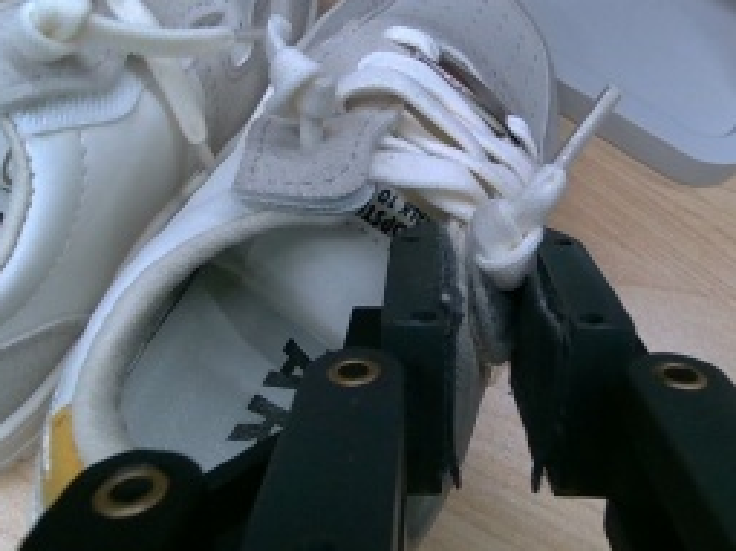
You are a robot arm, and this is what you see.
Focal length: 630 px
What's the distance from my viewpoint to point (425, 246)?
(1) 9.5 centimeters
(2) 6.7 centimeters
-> 1
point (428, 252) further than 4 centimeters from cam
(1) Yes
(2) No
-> 1
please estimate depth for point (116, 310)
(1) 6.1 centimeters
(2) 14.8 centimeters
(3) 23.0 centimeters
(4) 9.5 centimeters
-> 4
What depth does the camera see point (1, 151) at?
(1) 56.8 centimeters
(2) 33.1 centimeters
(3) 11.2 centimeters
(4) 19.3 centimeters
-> 3
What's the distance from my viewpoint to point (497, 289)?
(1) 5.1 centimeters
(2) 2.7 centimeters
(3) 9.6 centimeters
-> 3
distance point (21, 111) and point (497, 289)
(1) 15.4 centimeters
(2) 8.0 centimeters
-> 2
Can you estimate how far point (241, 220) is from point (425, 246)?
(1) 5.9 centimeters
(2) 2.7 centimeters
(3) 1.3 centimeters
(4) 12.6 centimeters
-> 2
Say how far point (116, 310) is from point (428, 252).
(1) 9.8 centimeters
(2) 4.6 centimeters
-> 2
